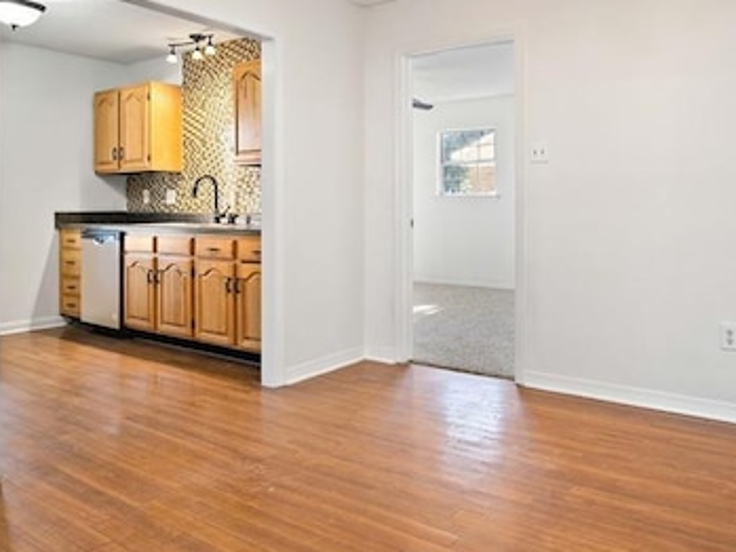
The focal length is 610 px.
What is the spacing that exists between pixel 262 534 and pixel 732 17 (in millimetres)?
3096

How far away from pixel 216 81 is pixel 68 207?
6.28 feet

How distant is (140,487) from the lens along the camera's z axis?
2.54 meters

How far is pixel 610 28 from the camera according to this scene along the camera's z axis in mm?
3170

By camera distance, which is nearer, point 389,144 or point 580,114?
point 580,114

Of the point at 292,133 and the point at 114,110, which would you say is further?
the point at 114,110

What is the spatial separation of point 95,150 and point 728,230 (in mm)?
5640

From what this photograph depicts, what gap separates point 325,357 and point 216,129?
2.57m

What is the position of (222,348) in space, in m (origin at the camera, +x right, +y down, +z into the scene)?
(-1.04, 0.51, 4.69)

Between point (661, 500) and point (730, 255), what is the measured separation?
1.37 metres

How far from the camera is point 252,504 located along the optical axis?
236cm

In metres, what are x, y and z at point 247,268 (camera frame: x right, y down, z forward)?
(-0.79, -0.07, 4.26)

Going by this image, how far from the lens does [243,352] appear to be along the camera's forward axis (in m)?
4.52

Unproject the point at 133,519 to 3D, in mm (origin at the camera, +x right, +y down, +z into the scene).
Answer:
(-789, 823, 2301)

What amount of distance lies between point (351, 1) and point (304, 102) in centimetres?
89

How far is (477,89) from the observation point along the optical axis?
7.23 metres

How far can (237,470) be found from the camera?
2662 millimetres

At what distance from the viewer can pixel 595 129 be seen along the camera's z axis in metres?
3.29

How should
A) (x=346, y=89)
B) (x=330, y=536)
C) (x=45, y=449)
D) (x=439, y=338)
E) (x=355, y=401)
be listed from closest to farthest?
1. (x=330, y=536)
2. (x=45, y=449)
3. (x=355, y=401)
4. (x=346, y=89)
5. (x=439, y=338)

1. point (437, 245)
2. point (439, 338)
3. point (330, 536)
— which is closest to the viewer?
point (330, 536)

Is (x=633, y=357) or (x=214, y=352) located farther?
(x=214, y=352)

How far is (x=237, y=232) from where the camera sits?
4.30m

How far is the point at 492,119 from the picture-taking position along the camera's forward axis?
7.72 meters
